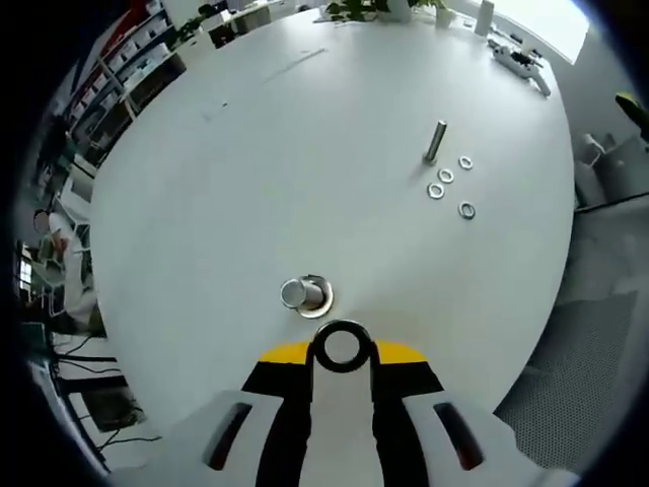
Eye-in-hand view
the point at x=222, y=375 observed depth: 17.7 cm
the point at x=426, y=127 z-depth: 23.3 cm
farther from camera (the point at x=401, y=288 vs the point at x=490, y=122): The point at x=490, y=122
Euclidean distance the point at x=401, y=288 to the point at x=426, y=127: 20.9 cm
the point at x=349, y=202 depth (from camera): 21.3 cm
